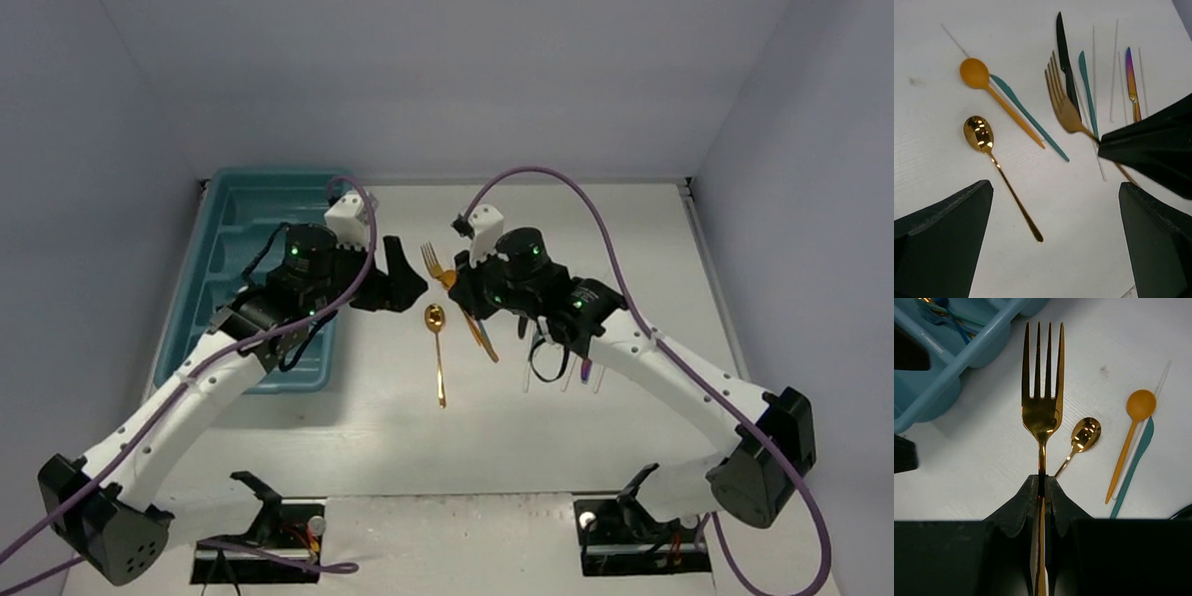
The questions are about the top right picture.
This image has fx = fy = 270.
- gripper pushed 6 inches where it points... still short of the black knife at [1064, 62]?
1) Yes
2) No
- 1
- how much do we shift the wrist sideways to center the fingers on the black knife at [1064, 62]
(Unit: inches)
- 0.1 inches right
